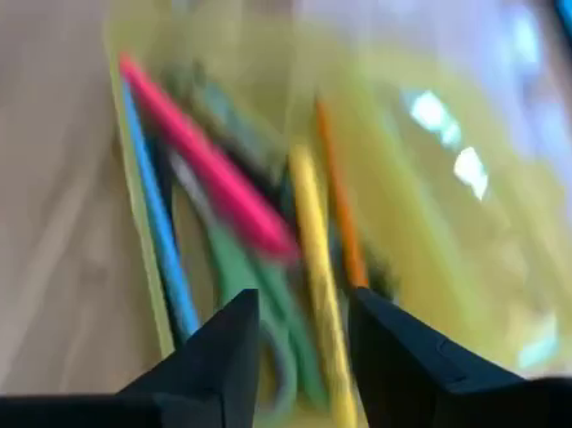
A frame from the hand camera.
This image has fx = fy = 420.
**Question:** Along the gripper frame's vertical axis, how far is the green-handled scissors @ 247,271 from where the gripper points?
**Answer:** 1.1 in down.

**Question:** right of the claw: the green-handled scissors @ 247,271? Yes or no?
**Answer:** No.

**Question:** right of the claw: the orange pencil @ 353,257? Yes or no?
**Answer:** Yes.

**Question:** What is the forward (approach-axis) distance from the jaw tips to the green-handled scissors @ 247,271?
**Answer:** About 3.1 in.

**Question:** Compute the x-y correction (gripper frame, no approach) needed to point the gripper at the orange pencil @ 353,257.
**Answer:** 1.4 in right, 1.1 in down.

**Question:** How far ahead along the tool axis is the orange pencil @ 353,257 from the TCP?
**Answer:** About 3.7 in.

